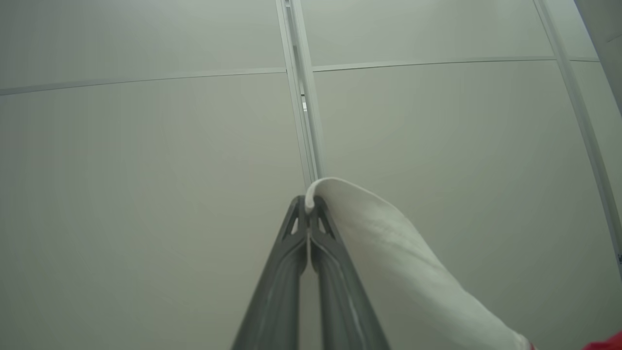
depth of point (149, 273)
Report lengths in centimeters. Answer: The camera is 57.1 centimeters from point (149, 273).
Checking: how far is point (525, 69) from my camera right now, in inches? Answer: Roughly 34.3 inches.
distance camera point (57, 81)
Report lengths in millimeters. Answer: It's about 613 millimeters away.
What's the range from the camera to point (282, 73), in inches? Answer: It's 28.7 inches away.
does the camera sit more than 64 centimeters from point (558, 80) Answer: Yes.
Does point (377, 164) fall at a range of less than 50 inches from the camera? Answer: Yes.
